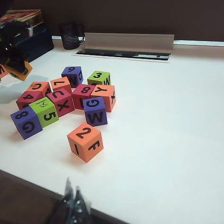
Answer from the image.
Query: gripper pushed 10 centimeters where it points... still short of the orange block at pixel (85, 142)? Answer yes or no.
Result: yes
